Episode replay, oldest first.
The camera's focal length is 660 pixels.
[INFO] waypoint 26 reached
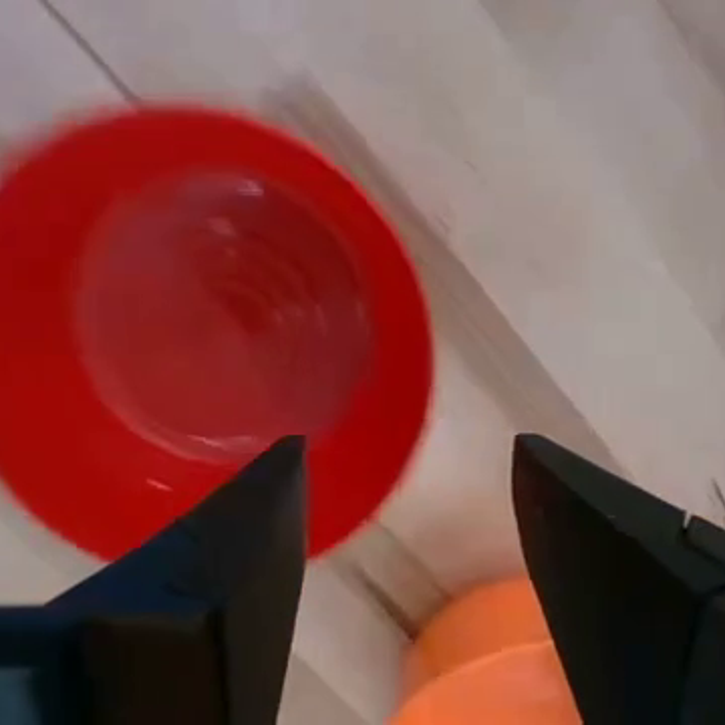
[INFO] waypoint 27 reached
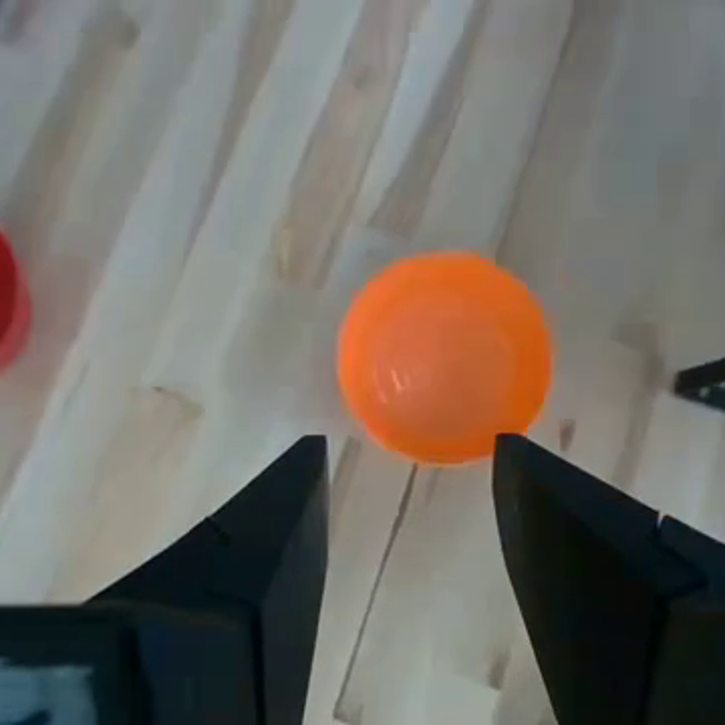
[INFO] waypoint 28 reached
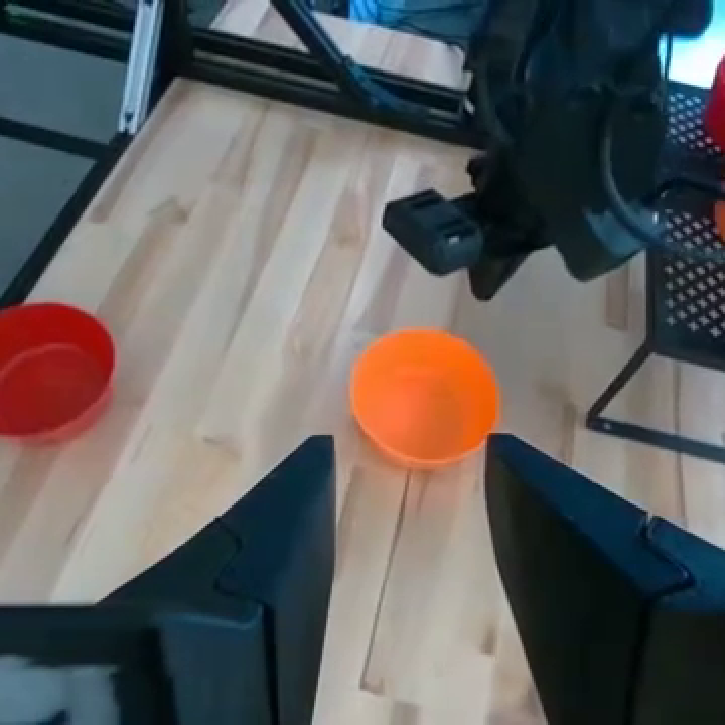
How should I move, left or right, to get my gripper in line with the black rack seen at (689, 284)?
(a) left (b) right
(b) right

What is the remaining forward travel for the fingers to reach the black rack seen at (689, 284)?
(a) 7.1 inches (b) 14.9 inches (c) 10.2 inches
(b) 14.9 inches

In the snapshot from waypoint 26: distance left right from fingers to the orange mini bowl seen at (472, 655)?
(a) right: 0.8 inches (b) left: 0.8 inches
(a) right: 0.8 inches

